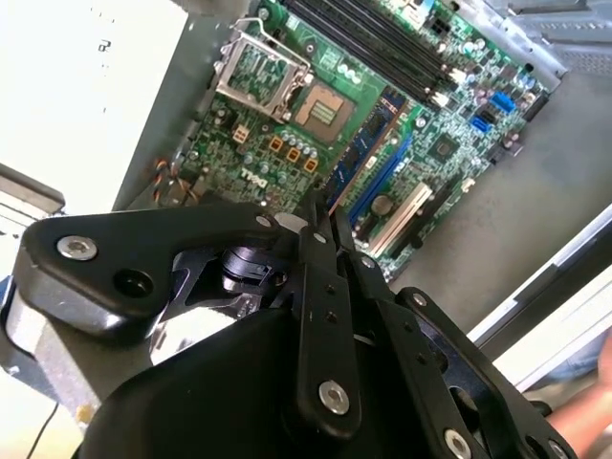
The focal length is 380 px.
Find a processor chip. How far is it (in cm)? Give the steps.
Position in the image: (326, 110)
Endpoints: (310, 133), (337, 92)
Span in the image = √((337 - 310)² + (133 - 92)²) = 49 px
True span ≈ 4.1 cm
Depth = focal length · true span / span in the image = 380 · 4.1 / 49 = 31.8 cm
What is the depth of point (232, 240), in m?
0.10
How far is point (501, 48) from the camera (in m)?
0.31
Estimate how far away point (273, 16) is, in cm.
29.1
